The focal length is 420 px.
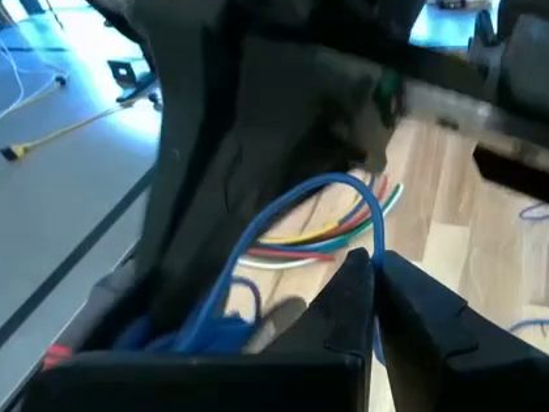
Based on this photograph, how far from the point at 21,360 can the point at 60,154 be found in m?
1.423

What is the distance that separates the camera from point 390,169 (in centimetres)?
51.2

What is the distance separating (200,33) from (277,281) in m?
0.328

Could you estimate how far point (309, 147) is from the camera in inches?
4.92

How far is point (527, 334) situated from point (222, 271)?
0.298 meters

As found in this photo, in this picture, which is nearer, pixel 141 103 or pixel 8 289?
pixel 8 289

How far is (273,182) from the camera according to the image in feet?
0.418

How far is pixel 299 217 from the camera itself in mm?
482

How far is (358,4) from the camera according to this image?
0.383ft

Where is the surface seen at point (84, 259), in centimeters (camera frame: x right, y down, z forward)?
(-78.0, 22.2, 185.9)

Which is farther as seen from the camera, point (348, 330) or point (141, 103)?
point (141, 103)

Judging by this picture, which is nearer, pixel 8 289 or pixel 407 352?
pixel 407 352

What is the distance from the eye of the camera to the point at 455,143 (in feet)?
1.704

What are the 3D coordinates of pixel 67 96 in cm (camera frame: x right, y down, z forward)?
(-150.8, -80.9, 329.5)

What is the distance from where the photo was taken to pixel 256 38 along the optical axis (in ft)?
0.412

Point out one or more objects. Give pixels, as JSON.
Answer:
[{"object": "cord", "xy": [364, 204]}]

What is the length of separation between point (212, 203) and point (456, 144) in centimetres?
46.6

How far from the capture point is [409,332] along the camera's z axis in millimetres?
70
